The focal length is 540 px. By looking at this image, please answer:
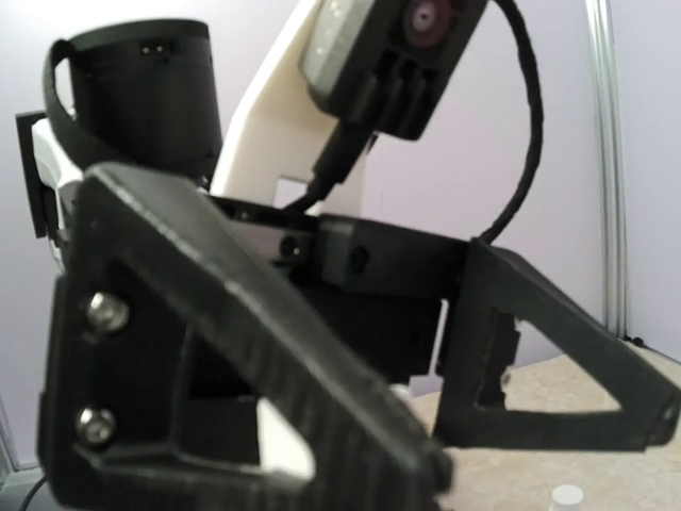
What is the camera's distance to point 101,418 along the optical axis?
8.7 cm

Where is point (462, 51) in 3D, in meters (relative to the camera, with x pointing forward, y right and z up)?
(0.138, 0.034, 0.055)

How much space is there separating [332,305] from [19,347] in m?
0.70

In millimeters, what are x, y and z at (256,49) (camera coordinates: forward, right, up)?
(697, -105, 276)

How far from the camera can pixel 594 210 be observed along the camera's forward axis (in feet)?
2.90

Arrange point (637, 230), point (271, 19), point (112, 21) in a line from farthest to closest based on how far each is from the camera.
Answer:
point (637, 230)
point (271, 19)
point (112, 21)

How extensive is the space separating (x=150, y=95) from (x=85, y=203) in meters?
0.10

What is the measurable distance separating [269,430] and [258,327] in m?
0.07

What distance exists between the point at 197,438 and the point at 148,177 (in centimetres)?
5.9

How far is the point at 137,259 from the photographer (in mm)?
81

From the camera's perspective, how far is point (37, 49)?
62.5 cm

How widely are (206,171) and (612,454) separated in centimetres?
59.4

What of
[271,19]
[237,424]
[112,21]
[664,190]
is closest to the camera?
[237,424]

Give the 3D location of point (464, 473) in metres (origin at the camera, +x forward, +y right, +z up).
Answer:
(0.596, 0.150, -0.252)

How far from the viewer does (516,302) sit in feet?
0.50

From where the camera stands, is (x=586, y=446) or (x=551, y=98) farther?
(x=551, y=98)

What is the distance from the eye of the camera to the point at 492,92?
31.20 inches

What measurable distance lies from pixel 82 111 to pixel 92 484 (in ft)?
0.46

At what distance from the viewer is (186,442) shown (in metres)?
0.12

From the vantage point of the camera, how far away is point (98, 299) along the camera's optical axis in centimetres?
8.6

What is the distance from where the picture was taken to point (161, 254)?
0.08 m

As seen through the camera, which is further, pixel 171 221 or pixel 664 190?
pixel 664 190

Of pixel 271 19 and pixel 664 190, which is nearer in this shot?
pixel 271 19
